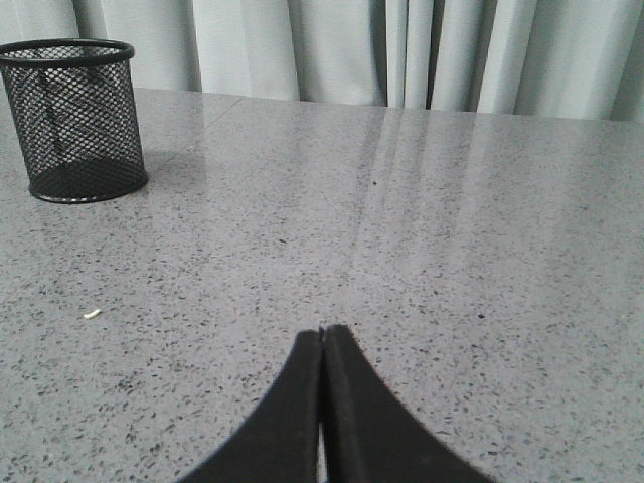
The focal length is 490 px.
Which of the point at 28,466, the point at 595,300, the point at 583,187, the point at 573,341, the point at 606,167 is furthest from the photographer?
the point at 606,167

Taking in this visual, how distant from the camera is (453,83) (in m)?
0.62

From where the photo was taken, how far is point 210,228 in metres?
0.32

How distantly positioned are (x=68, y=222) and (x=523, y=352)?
0.28m

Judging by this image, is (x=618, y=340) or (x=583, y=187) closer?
(x=618, y=340)

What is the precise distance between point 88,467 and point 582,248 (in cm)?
29.4

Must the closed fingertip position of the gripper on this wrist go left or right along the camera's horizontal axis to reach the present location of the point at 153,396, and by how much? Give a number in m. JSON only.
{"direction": "left", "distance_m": 0.070}

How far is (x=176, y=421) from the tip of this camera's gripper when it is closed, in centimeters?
10.0

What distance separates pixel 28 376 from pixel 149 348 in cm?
4.7

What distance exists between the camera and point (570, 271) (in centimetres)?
29.2

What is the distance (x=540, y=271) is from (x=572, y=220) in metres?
0.08

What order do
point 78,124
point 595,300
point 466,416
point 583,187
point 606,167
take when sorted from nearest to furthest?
point 466,416 < point 595,300 < point 78,124 < point 583,187 < point 606,167

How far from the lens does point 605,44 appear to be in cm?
56.7

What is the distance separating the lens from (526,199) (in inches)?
15.05

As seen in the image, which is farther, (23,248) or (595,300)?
(23,248)

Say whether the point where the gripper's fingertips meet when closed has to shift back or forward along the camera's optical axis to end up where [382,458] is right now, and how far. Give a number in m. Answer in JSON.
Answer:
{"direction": "back", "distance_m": 0.052}

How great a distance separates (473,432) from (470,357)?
4.1 centimetres

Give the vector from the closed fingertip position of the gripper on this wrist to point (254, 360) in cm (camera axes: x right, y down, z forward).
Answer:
(-3.2, 2.5, 10.0)

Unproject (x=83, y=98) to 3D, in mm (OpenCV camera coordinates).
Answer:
(-155, -85, 317)

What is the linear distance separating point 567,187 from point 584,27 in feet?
0.94

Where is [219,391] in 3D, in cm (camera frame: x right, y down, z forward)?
(-4.3, 6.5, 20.2)

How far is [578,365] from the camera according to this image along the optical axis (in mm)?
222

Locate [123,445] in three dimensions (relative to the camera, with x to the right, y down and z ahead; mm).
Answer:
(-73, 77, 178)

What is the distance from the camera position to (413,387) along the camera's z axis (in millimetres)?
207

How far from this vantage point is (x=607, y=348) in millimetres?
233

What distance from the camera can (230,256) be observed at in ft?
0.96

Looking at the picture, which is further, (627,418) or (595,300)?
(595,300)
